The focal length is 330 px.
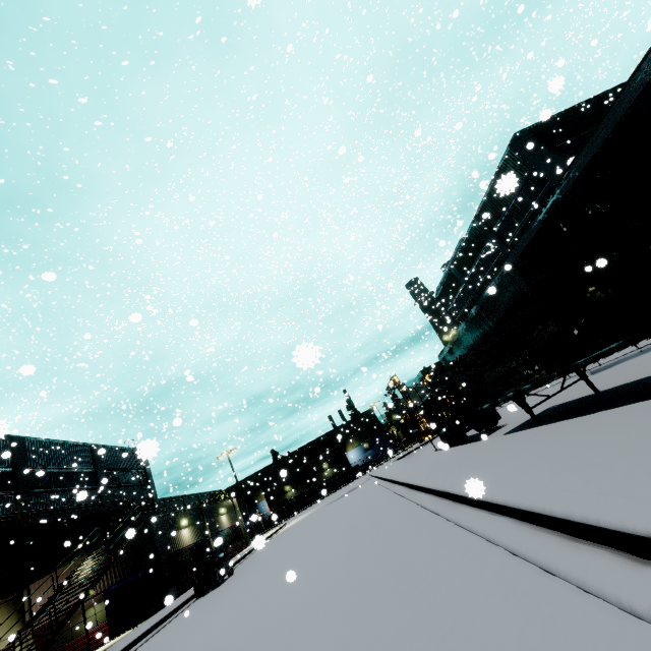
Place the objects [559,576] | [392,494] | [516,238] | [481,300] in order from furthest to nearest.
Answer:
[516,238] → [392,494] → [481,300] → [559,576]

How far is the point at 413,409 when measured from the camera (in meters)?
43.1

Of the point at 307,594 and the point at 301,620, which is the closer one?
the point at 301,620

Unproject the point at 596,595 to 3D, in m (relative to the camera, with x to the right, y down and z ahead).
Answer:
(1.81, 1.81, 2.18)

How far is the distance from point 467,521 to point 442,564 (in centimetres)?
101

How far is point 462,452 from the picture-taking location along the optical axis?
11070mm

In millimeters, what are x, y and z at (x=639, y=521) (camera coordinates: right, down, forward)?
(2107, 1315, 2186)

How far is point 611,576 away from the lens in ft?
7.22

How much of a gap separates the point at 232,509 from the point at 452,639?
1504 inches

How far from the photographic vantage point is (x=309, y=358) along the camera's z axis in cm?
129

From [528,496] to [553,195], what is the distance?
5153 millimetres

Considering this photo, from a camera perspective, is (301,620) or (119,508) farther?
(119,508)

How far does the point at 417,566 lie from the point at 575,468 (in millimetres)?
2418

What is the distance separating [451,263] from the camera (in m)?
39.4

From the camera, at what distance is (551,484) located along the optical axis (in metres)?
3.77

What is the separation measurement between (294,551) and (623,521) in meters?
13.4

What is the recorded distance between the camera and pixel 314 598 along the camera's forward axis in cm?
567

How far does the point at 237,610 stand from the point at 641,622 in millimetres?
9451

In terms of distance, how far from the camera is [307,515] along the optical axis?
3375cm

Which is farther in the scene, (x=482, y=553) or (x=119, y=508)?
(x=119, y=508)

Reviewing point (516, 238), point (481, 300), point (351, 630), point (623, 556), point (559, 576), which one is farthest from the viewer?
point (516, 238)

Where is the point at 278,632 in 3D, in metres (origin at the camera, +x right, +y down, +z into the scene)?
(-0.74, 4.77, 5.07)

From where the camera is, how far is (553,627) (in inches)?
86.1
